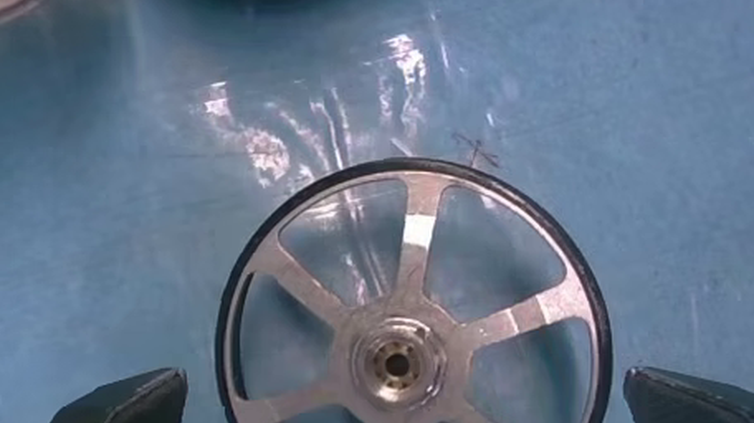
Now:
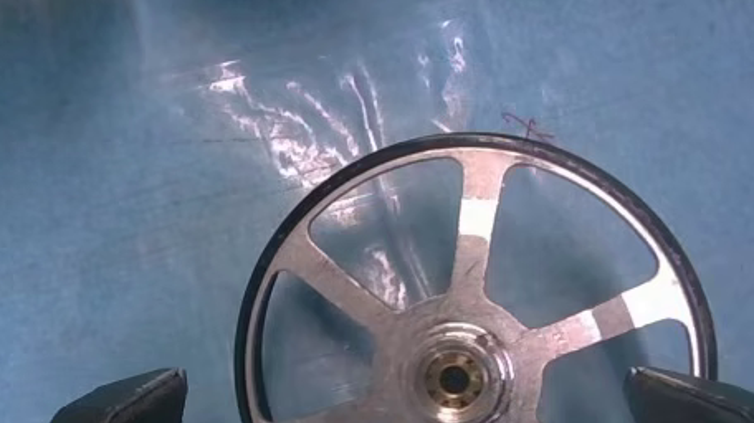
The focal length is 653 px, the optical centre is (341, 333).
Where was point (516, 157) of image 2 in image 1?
[451, 180]
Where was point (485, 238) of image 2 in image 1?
[424, 247]
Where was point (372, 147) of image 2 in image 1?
[338, 164]
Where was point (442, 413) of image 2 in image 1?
[386, 393]
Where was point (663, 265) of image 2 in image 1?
[570, 273]
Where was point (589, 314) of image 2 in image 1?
[508, 312]
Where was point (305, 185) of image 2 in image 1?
[280, 195]
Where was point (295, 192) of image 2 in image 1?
[271, 201]
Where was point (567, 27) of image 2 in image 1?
[511, 60]
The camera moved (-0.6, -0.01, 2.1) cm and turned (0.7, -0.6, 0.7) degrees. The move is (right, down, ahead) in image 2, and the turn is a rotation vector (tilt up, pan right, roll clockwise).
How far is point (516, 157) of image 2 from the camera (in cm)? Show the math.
Same point in image 1: (451, 180)
Lens distortion: small
Without the rotation = (451, 180) rotated by (-0.7, 0.6, -0.7) degrees = (456, 187)
Shift in x = 456 - 516 = -60 px
Pixels from centre = 456 - 341 = 115 px
Depth = (focal length * move right - pixels from centre * move ahead) / shift = (653 * (-0.6) - 115 * 2.1) / (-60) = (-391.8 - 241.5) / (-60) = -633.3 / (-60) = 10.6 cm
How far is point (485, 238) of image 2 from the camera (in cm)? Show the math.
Same point in image 1: (424, 247)
Lens distortion: small
Without the rotation = (424, 247) rotated by (-0.7, 0.6, -0.7) degrees = (430, 254)
Shift in x = 430 - 485 = -55 px
Pixels from centre = 430 - 341 = 89 px
Depth = (focal length * move right - pixels from centre * move ahead) / shift = (653 * (-0.6) - 89 * 2.1) / (-55) = (-391.8 - 186.9) / (-55) = -578.7 / (-55) = 10.5 cm
